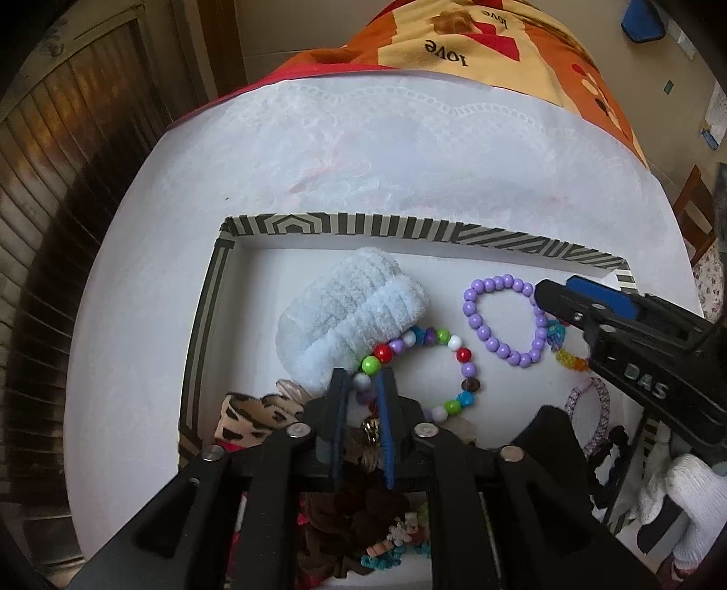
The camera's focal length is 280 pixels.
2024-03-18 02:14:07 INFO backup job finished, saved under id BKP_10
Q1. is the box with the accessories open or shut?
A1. it's open, so you can see what's inside.

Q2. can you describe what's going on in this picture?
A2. a black gripper is reaching over an open box of hair accessories and beaded bracelets, which sits on a white-covered surface. there's a colourful orange and yellow cloth at the far edge, and a gloved hand shows at the right.

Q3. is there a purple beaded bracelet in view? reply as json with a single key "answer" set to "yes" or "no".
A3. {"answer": "yes"}

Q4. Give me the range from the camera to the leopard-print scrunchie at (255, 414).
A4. Close to 0.097 meters.

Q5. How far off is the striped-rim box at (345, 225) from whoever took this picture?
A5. It's roughly 0.164 meters from the lens.

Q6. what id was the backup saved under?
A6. BKP_10

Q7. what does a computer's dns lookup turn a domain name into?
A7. an ip address

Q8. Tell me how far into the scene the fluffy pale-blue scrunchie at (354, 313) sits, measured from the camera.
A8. It's roughly 0.129 meters from the lens.

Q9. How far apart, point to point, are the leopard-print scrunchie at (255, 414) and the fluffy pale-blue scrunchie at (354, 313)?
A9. Close to 0.063 meters.

